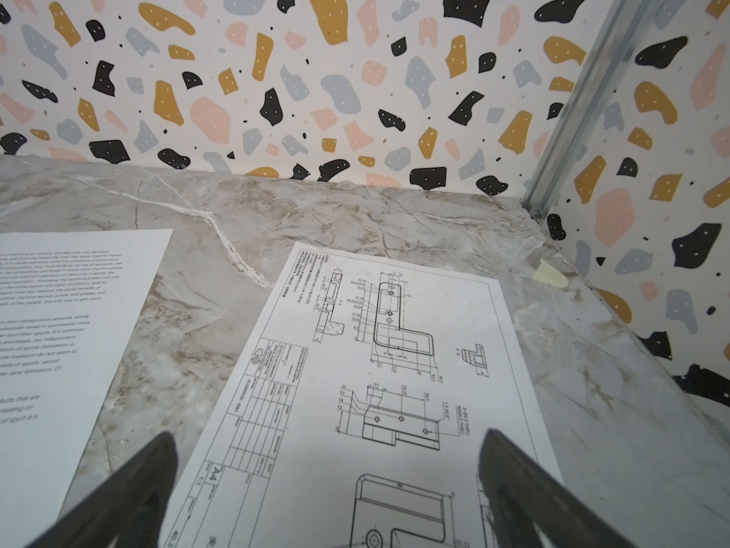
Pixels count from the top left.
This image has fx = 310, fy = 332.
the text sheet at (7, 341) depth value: 18.8 cm
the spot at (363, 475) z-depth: 17.2 cm
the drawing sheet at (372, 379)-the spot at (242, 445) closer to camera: the spot at (242, 445)
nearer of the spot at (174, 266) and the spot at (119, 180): the spot at (174, 266)
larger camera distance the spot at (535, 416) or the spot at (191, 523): the spot at (535, 416)
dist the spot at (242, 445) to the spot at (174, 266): 17.6 cm
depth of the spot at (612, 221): 39.5 cm
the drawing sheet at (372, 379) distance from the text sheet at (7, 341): 25.8 cm
